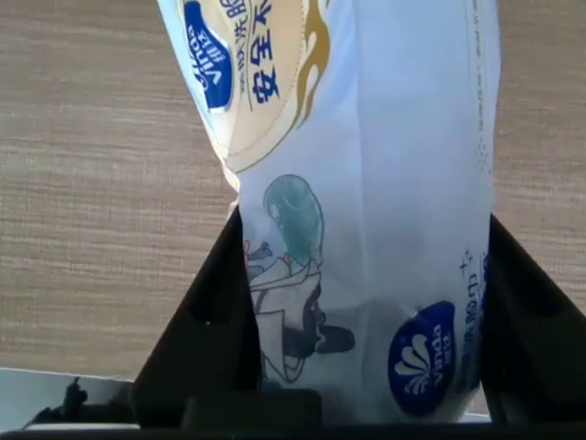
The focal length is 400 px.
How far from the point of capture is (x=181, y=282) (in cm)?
23.4

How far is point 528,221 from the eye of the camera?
0.21 m

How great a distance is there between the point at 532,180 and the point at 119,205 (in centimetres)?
23.6

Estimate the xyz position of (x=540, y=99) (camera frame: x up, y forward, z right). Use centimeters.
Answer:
(6.6, 20.8, 13.6)

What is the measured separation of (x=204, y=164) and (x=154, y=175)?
0.03 metres

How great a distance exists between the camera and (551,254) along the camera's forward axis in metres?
0.21

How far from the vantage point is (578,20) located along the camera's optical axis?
207 millimetres

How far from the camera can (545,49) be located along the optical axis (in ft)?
0.68

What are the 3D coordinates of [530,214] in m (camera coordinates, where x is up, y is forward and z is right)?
(0.003, 0.209, 0.130)

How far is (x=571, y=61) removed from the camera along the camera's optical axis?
20.7 centimetres

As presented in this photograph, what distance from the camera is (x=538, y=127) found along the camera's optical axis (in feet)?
0.68

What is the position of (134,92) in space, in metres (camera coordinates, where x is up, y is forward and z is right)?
(0.074, 0.236, -0.091)

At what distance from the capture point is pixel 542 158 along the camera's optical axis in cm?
20.9

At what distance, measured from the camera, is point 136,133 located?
0.24m
